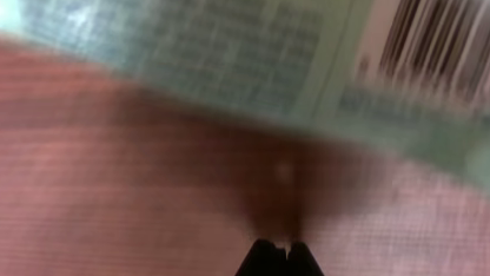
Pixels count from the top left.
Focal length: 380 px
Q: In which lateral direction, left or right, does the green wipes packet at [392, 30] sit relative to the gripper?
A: The green wipes packet at [392, 30]? right.
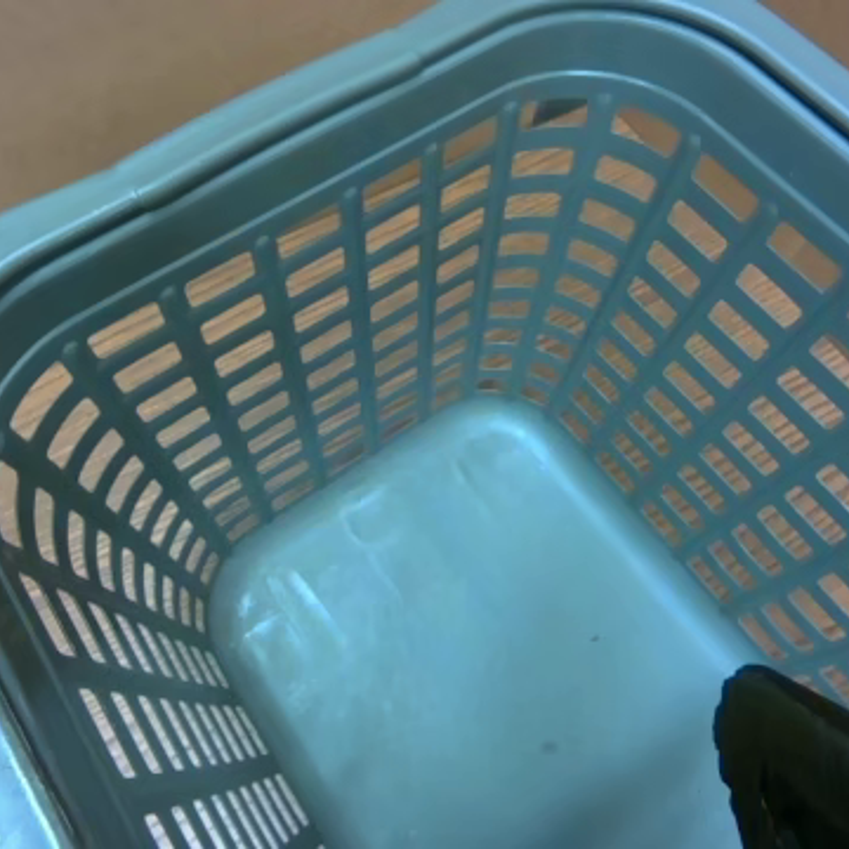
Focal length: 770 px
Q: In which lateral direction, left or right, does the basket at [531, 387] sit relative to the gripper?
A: The basket at [531, 387]? right.
